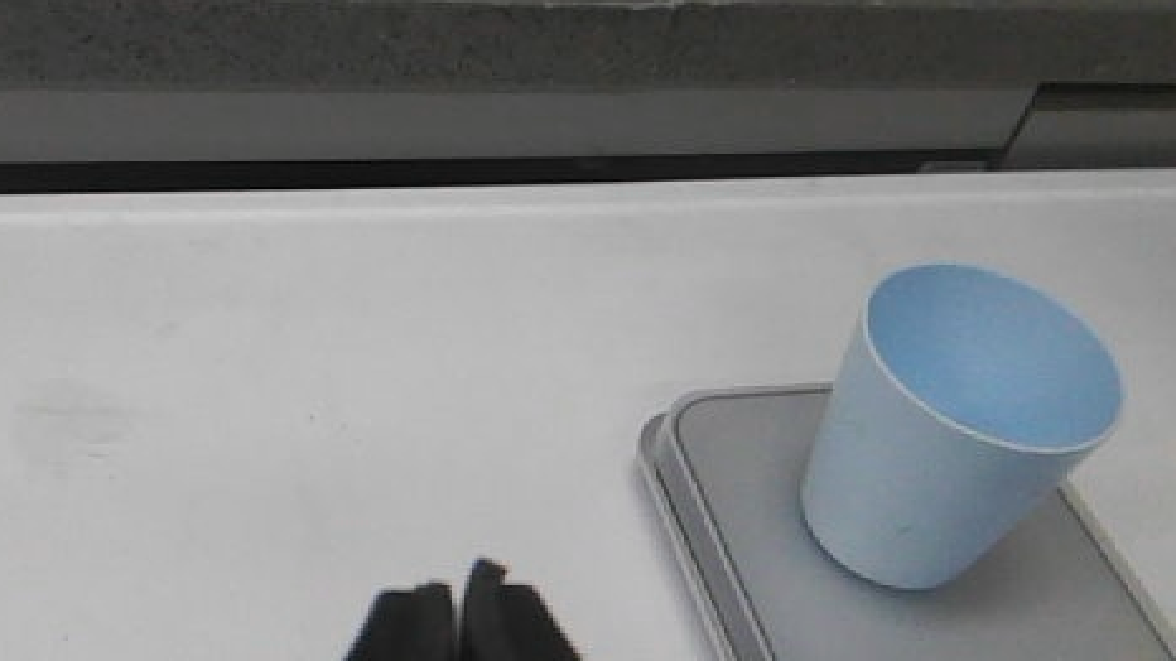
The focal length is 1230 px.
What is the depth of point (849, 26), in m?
0.552
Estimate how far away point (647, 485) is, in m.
0.464
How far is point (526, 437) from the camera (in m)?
0.472
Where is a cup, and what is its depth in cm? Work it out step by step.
Location: (975, 389)
Edges: (815, 536), (1051, 301)
Size in pixels = √((1051 − 815)² + (536 − 301)²) = 333 px
Actual size ≈ 10.0 cm
Depth = focal length × actual size / size in pixels = 1230 × 10.0 / 333 = 36.9 cm
